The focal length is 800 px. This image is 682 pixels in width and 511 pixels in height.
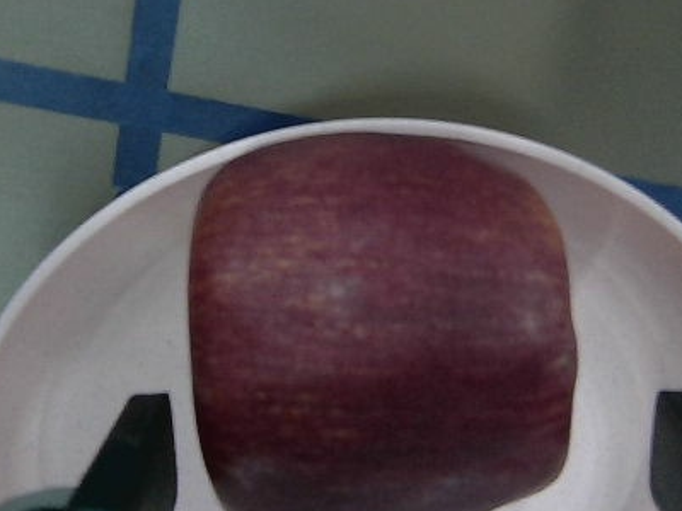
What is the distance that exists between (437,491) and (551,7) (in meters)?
0.11

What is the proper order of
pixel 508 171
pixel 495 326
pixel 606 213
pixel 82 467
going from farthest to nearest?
pixel 82 467 → pixel 606 213 → pixel 508 171 → pixel 495 326

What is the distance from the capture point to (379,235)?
12.3 cm

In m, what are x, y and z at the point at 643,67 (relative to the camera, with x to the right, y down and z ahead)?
(0.070, -0.044, 0.182)

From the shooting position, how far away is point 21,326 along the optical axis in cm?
17.2

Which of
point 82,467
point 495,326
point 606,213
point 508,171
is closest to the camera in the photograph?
point 495,326

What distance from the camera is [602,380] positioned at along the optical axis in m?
0.20

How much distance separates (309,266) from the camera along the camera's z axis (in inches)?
4.77

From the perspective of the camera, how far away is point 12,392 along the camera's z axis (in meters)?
0.18

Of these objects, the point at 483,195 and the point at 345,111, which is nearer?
the point at 483,195

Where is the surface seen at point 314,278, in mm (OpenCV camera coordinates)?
(-4, 3, 120)

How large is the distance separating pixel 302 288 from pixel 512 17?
0.310ft

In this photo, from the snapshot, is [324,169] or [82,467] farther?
[82,467]

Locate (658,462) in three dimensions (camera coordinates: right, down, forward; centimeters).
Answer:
(5.6, 3.7, 14.2)

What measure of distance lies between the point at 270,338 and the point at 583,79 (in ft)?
0.35

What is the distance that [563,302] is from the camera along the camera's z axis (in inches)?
4.99

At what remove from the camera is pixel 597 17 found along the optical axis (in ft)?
0.59

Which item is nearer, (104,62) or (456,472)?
(456,472)

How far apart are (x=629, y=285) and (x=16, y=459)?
0.497 ft

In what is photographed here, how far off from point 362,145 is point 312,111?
5.0 cm

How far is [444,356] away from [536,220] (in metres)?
0.03

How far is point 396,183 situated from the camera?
0.427ft

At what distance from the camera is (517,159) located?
160 mm
